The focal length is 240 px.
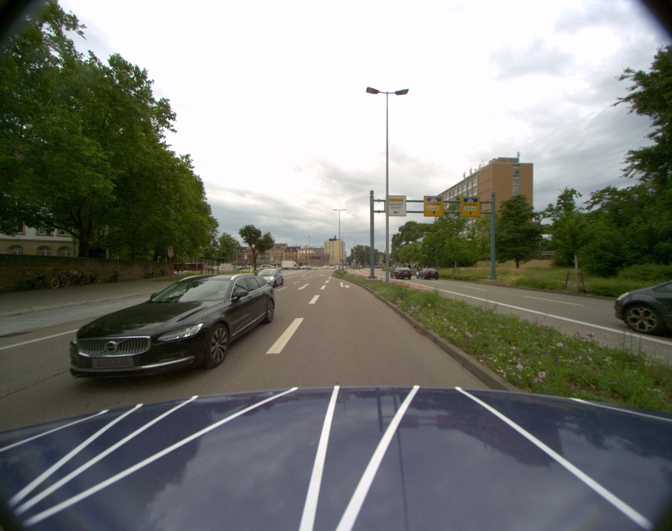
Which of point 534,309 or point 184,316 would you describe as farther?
point 534,309

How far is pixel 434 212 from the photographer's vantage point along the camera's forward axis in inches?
859

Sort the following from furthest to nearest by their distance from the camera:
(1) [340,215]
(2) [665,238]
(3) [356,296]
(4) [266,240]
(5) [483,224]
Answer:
(5) [483,224], (4) [266,240], (1) [340,215], (2) [665,238], (3) [356,296]

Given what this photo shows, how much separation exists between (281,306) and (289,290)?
20.8 ft

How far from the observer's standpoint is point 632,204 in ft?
77.6

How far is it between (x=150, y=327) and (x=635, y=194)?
3947cm

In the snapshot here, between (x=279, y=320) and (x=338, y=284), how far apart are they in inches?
498

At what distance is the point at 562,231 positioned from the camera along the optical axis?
13482 millimetres

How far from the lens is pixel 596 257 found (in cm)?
1978

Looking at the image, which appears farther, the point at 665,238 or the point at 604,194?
the point at 604,194

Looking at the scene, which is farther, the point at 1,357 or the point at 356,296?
the point at 356,296

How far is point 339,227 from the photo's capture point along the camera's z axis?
150 ft

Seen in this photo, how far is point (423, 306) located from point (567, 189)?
38606mm

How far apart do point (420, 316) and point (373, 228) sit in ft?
45.4

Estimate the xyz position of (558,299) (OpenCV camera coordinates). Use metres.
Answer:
(10.95, 1.56, 11.69)

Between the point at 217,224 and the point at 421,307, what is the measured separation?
1639 inches

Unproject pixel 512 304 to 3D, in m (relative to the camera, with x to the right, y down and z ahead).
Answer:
(7.54, 1.54, 10.14)

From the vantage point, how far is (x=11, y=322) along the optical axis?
8.20 metres

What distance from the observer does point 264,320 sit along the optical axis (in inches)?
250

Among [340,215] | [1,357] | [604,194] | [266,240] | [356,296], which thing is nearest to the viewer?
[1,357]

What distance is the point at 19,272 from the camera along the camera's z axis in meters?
14.0

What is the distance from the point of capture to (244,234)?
179 feet

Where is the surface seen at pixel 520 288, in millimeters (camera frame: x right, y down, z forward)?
(12622, 1437, 16295)
